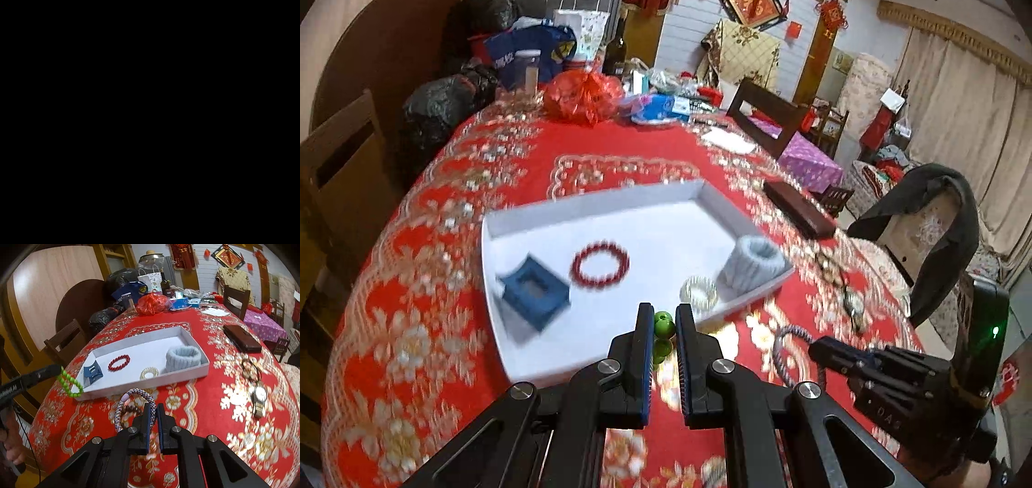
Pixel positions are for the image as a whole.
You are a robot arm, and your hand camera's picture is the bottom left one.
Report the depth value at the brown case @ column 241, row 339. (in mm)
Its depth is about 260 mm.
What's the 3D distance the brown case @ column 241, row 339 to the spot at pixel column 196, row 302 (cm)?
Around 52.2 cm, point to point.
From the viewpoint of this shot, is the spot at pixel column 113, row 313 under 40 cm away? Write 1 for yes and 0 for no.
0
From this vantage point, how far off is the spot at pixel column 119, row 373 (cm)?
29.8 cm from the camera.
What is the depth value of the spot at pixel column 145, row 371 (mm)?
273 mm.
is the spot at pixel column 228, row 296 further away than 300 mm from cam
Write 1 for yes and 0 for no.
1
